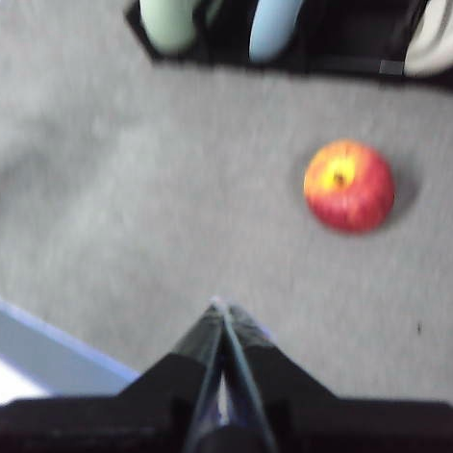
the apple width estimate	7.1 cm
